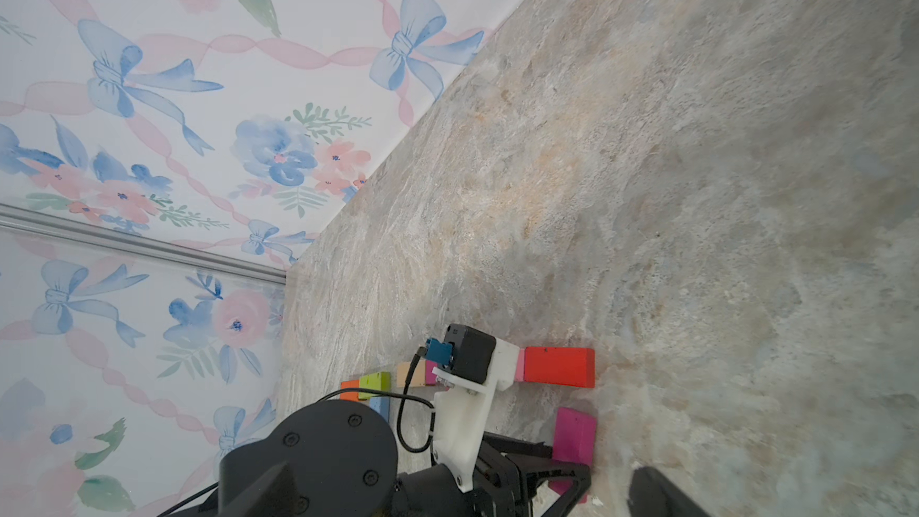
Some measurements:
What's the lateral misalignment of the red block at pixel 566,367 relative to the jaws, in cm? Format: JSON Count right as positive. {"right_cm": 8.1}
What advance is still needed to bring the fingertips level with the red block at pixel 566,367, in cm? Format: JSON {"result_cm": 17.8}
how far till the fingertips are even with the pink block at pixel 577,426
Use cm. Format: JSON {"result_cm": 14.6}
Looking at the image, how far left or right of the fingertips is the pink block at pixel 577,426, in cm? Format: JSON Positive means right. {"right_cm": 8.5}
